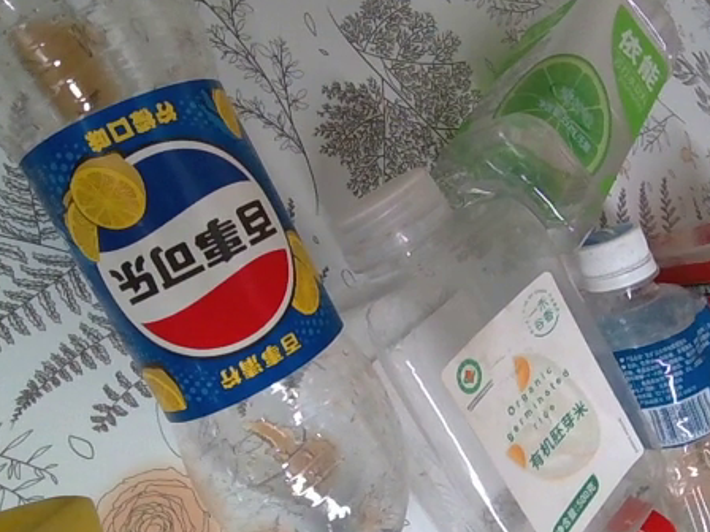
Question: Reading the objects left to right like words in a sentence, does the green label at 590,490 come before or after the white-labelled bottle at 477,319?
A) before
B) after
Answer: B

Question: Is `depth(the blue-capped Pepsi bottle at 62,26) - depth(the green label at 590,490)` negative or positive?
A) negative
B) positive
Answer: A

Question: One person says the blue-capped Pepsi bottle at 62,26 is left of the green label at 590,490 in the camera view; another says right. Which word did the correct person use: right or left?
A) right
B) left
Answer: B

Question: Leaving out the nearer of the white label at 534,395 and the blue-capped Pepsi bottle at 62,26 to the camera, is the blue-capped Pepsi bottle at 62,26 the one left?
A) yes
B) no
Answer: B

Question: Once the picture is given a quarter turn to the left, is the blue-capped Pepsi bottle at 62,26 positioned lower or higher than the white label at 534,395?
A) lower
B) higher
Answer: A

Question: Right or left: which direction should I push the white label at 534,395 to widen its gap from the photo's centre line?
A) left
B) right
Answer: B

